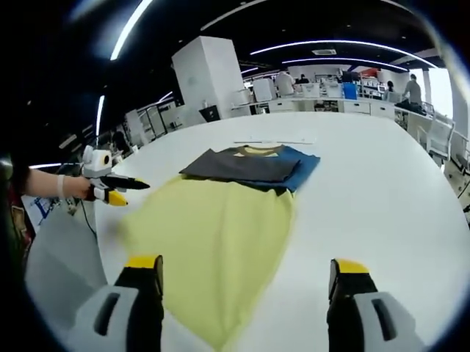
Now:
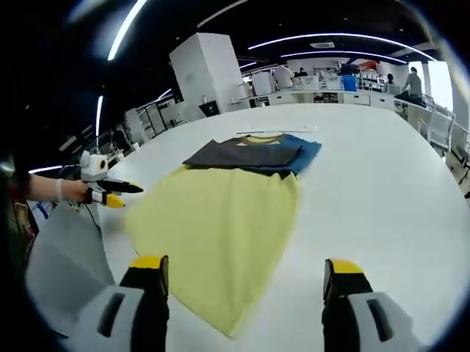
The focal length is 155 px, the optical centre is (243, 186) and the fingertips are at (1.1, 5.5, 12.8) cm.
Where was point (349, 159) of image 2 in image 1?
[347, 175]
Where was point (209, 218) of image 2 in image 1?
[203, 234]
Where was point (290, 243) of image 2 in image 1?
[283, 263]
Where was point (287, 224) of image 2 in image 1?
[281, 243]
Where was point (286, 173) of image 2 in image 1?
[282, 190]
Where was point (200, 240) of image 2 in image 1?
[194, 255]
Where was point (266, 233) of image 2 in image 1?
[259, 253]
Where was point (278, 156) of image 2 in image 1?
[275, 171]
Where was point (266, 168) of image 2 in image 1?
[262, 183]
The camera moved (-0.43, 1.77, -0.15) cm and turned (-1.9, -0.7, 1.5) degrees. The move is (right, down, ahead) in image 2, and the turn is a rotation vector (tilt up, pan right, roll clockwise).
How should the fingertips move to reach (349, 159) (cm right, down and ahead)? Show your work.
Same point in image 1: (347, 175)
Lens distortion: too large to triangulate
Depth ≈ 25.2 cm
Right of the camera ≈ 20.8 cm
Down from the camera ≈ -5.3 cm
Offset = (right, down, depth) − fingertips = (20.8, -5.3, 25.2) − (1.1, 5.5, 12.8) = (19.7, -10.8, 12.4) cm
Between the fingers? no
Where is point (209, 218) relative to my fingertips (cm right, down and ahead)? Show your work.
Same point in image 1: (203, 234)
Lens distortion: too large to triangulate
Depth ≈ 22.5 cm
Right of the camera ≈ -5.1 cm
Down from the camera ≈ 4.9 cm
Offset = (right, down, depth) − fingertips = (-5.1, 4.9, 22.5) − (1.1, 5.5, 12.8) = (-6.2, -0.6, 9.7) cm
Between the fingers? no
